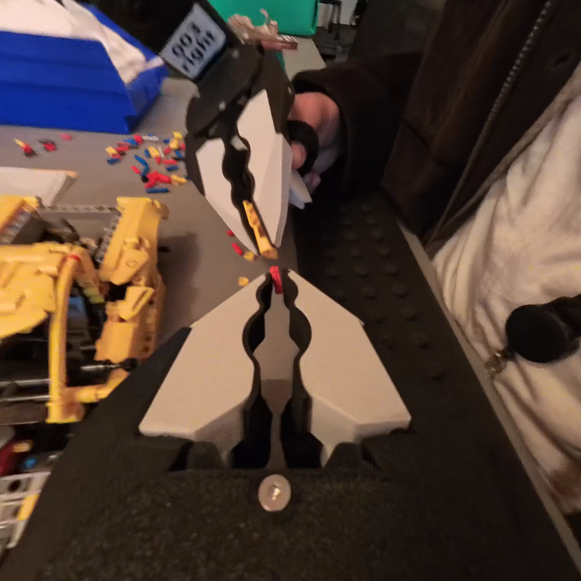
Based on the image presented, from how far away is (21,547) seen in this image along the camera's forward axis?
0.043m

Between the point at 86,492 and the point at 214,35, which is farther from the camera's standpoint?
the point at 214,35

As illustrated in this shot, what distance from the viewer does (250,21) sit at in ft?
3.187

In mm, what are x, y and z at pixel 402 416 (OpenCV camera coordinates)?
(27, 31, 67)

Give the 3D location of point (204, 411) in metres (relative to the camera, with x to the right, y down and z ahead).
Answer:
(-0.021, 0.030, 0.066)

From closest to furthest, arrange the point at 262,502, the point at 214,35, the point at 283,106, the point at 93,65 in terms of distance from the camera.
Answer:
the point at 262,502, the point at 283,106, the point at 214,35, the point at 93,65

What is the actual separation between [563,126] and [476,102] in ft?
0.213

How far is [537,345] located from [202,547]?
7.16 inches

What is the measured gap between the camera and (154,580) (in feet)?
0.124

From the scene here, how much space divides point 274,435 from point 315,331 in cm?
9.8

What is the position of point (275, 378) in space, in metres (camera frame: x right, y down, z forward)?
(-0.011, 0.059, 0.181)

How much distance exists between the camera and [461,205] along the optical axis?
244 mm

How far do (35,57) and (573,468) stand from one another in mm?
589

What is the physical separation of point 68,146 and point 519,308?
49.1 cm

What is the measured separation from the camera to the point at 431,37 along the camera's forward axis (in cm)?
22.7

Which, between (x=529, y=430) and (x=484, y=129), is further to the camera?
(x=484, y=129)

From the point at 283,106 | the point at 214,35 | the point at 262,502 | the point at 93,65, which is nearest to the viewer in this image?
the point at 262,502

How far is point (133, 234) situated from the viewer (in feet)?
0.614

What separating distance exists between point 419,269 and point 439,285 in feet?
0.130

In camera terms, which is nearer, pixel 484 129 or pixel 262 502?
pixel 262 502

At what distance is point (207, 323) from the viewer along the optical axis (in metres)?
0.095

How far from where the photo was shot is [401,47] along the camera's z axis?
903mm

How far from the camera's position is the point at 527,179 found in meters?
0.180
